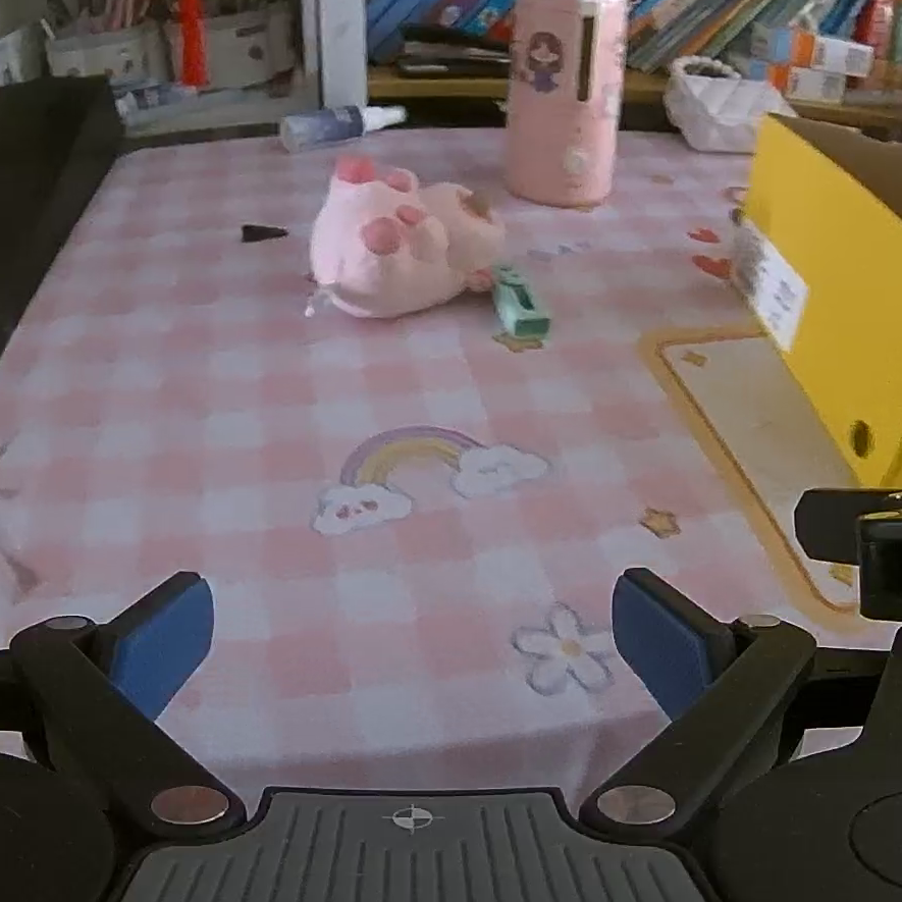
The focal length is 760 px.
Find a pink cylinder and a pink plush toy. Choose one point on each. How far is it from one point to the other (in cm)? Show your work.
Pink cylinder: at (568, 51), depth ≈ 48.9 cm
Pink plush toy: at (392, 245), depth ≈ 38.6 cm
Difference across the image ≈ 20.3 cm
Depth difference = 48.9 − 38.6 = 10.3 cm
Distance = √(difference across the image² + depth difference²) = √(20.3² + 10.3²) = 22.8 cm
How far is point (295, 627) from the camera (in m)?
0.269
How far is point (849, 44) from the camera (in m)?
0.721
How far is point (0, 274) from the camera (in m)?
0.454
